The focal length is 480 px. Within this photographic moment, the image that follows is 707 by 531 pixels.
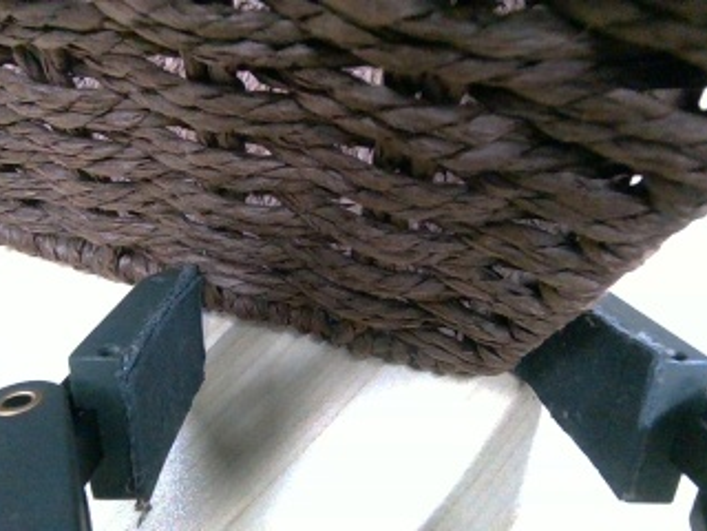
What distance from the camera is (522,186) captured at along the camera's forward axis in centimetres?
6.3

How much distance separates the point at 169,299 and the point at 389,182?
39 millimetres

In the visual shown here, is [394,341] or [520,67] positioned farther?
[394,341]

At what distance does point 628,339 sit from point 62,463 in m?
0.071

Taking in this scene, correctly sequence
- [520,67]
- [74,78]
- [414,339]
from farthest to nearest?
[414,339], [74,78], [520,67]

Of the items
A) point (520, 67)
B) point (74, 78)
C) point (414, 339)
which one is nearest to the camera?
point (520, 67)

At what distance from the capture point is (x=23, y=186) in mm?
92

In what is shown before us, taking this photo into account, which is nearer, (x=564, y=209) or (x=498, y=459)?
(x=564, y=209)

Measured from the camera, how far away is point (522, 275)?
0.073m

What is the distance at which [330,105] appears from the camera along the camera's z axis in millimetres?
65

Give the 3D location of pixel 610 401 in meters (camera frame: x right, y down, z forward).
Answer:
(0.036, 0.019, 0.070)

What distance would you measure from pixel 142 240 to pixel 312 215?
36 millimetres

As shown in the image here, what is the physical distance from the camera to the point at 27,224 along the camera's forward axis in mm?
101

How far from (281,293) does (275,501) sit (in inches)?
1.60

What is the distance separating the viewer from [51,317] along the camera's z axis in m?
0.106

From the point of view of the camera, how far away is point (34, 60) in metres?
0.071

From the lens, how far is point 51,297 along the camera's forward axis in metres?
0.109

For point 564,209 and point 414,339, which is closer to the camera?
point 564,209

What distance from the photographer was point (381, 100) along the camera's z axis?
0.204 ft

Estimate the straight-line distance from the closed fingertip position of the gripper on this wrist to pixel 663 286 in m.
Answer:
0.072

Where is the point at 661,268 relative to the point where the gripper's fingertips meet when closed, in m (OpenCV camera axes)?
(0.073, -0.006, 0.009)

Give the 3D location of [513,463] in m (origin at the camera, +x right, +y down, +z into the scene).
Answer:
(0.032, 0.039, 0.097)

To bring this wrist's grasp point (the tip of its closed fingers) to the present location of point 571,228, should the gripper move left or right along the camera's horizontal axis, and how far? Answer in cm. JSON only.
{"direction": "right", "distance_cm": 2.7}

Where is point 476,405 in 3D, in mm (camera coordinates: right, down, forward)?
(26, 30, 103)

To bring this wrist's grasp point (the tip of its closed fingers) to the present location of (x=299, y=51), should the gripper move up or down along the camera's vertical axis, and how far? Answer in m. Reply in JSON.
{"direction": "up", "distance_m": 0.033}

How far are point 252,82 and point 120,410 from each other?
1.90 inches

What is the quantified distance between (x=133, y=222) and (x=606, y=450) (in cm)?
9.0
